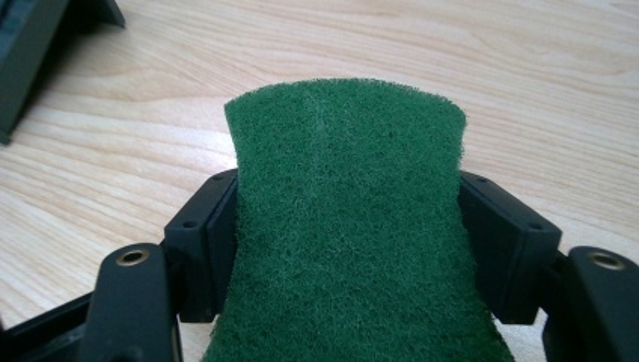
Can you tell how far the green scouring sponge at pixel (x=350, y=227) is from the camera?
A) 8.0 centimeters B) 16.4 centimeters C) 3.9 centimeters
A) 8.0 centimeters
Point (x=24, y=29) is how far from the camera?
A) 9.9 centimeters B) 30.3 centimeters C) 14.4 centimeters D) 20.9 centimeters
C) 14.4 centimeters
Who's closer to the camera, point (x=591, y=38) or point (x=291, y=211)?
A) point (x=291, y=211) B) point (x=591, y=38)
A) point (x=291, y=211)
How much distance separates the camera from point (x=17, y=201)?
A) 13.4 centimeters B) 26.5 centimeters C) 52.3 centimeters
A) 13.4 centimeters
What's the spatial distance between the green scouring sponge at pixel (x=350, y=227) and point (x=291, y=211)?
1.5 centimeters
Determine whether point (x=452, y=171) or point (x=445, y=41) is closer to the camera.
A) point (x=452, y=171) B) point (x=445, y=41)
A) point (x=452, y=171)
What's the camera's distance to point (x=211, y=98)?
A) 56.8 centimeters B) 16.1 centimeters C) 30.3 centimeters D) 106.4 centimeters
B) 16.1 centimeters
